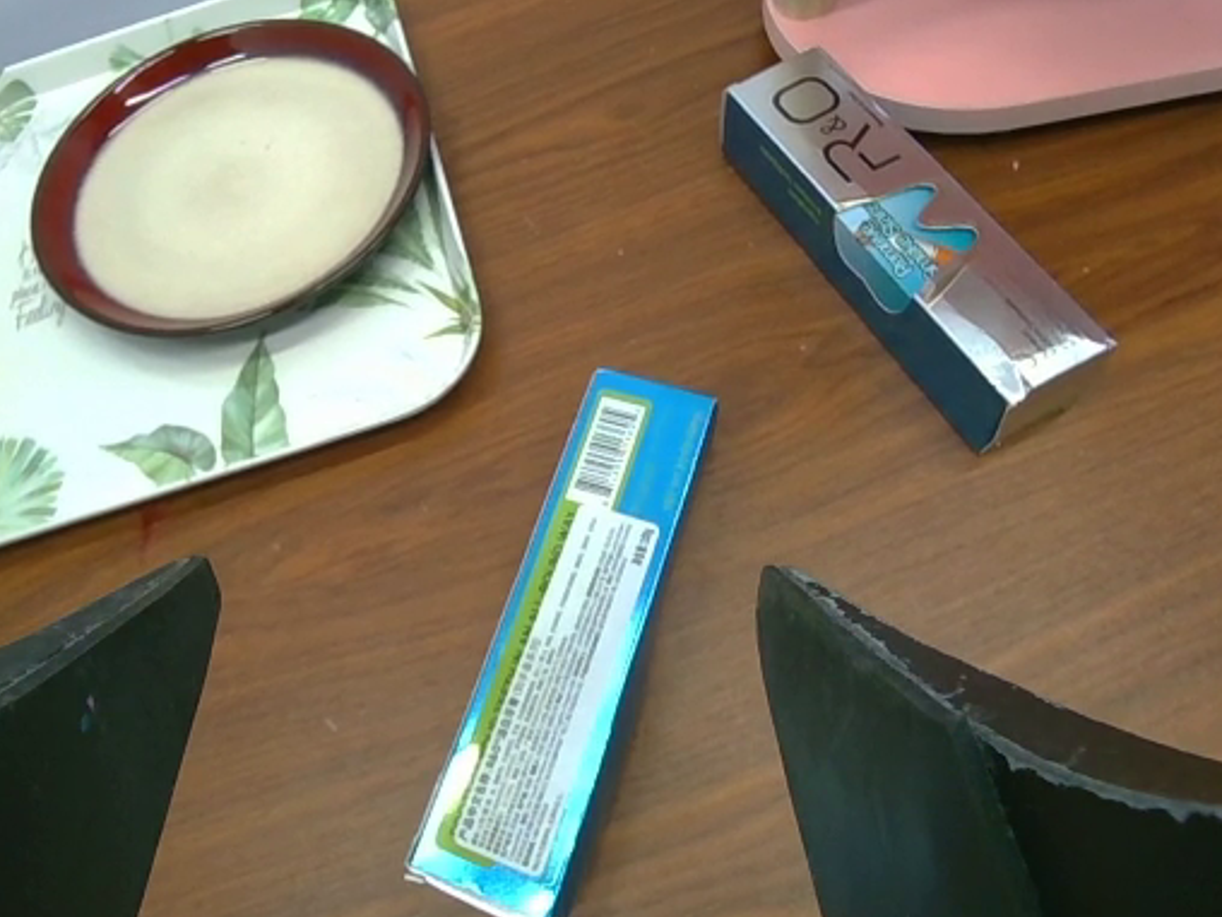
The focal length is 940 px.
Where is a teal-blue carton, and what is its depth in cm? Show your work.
Pixel: (568, 653)
Opposite edges: (479, 908), (676, 388)
Apparent size = √((676 − 479)² + (908 − 388)²) = 556 px
Physical size ≈ 18.6 cm
Distance = focal length × physical size / apparent size = 940 × 18.6 / 556 = 31.4 cm
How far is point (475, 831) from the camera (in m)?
0.290
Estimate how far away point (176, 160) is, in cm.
48.2
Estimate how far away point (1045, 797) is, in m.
0.068
